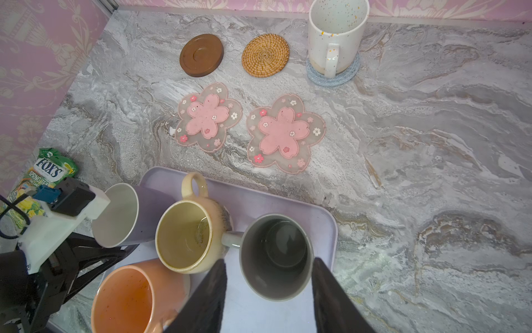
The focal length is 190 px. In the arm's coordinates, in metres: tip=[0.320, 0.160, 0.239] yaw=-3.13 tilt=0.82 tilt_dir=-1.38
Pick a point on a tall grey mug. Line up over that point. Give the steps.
Tall grey mug: at (274, 244)
Where the gripper would land: (291, 244)
Gap right in the picture ≈ -0.026 m
Gap up in the picture ≈ -0.001 m
Picture right, in the arm's axes = (cos(yaw), sin(yaw)) = (cos(-3.13), sin(-3.13)) = (-1.000, -0.012)
Picture up, in the arm's axes = (-sin(yaw), cos(yaw)) = (0.012, -1.000)
Move = gap right · picture right + gap up · picture up = -0.026 · (-1.000, -0.012) + (-0.001) · (0.012, -1.000) = (0.026, 0.001) m
Goal = tip + move = (0.320, 0.160) + (0.026, 0.001) = (0.346, 0.161) m
Distance to move = √(0.026² + 0.001²) = 0.026 m
Lined up already (within 0.02 m)? 0.026 ≥ 0.02, so no
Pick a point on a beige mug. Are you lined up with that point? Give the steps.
Beige mug: at (192, 226)
Where the gripper would land: (291, 244)
Gap right in the picture ≈ -0.160 m
Gap up in the picture ≈ 0.026 m
Picture right, in the arm's axes = (cos(yaw), sin(yaw)) = (cos(-3.13), sin(-3.13)) = (-1.000, -0.012)
Picture up, in the arm's axes = (-sin(yaw), cos(yaw)) = (0.012, -1.000)
Move = gap right · picture right + gap up · picture up = -0.160 · (-1.000, -0.012) + 0.026 · (0.012, -1.000) = (0.160, -0.024) m
Goal = tip + move = (0.320, 0.160) + (0.160, -0.024) = (0.480, 0.136) m
Distance to move = √(0.160² + (-0.024)²) = 0.162 m
Lined up (within 0.02 m)? 0.162 ≥ 0.02, so no
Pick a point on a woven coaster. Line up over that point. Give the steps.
Woven coaster: at (266, 52)
Where the gripper would land: (291, 244)
Gap right in the picture ≈ -0.037 m
Gap up in the picture ≈ 0.369 m
Picture right, in the arm's axes = (cos(yaw), sin(yaw)) = (cos(-3.13), sin(-3.13)) = (-1.000, -0.012)
Picture up, in the arm's axes = (-sin(yaw), cos(yaw)) = (0.012, -1.000)
Move = gap right · picture right + gap up · picture up = -0.037 · (-1.000, -0.012) + 0.369 · (0.012, -1.000) = (0.041, -0.369) m
Goal = tip + move = (0.320, 0.160) + (0.041, -0.369) = (0.361, -0.209) m
Distance to move = √(0.041² + (-0.369)²) = 0.371 m
Lined up already (within 0.02 m)? 0.371 ≥ 0.02, so no
